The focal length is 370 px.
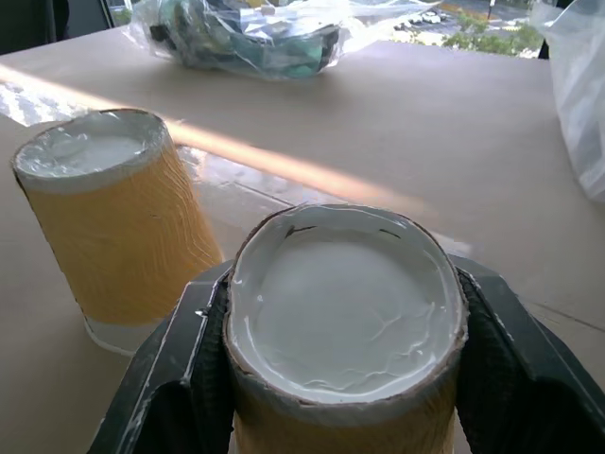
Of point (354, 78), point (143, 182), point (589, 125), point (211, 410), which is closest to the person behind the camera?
point (211, 410)

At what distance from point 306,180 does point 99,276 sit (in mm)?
149

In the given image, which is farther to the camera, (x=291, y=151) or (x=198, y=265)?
(x=291, y=151)

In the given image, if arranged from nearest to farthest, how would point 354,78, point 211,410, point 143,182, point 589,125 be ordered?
point 211,410 → point 143,182 → point 589,125 → point 354,78

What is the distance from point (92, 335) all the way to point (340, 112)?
0.863ft

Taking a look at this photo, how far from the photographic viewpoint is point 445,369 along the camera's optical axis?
0.211 feet

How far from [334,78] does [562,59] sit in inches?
8.12

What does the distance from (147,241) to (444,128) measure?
0.251 metres

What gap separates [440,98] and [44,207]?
33.3 cm

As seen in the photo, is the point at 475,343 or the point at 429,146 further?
the point at 429,146

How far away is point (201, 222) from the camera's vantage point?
0.155 m

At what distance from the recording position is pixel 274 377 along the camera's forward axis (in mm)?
65

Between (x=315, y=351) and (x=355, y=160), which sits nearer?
(x=315, y=351)

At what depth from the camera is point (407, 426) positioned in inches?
2.48

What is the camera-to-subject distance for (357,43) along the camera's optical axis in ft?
1.335

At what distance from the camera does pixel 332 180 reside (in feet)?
0.827

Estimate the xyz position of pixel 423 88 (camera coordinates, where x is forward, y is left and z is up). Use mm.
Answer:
(369, -127, 139)

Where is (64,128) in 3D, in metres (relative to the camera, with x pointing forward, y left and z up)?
(0.142, 0.089, 0.038)

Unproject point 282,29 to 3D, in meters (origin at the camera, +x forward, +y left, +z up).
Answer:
(0.378, 0.015, 0.202)

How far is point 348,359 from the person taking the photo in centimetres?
6.8

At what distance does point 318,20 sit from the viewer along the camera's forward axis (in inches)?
14.87

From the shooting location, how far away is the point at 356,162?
0.874 ft
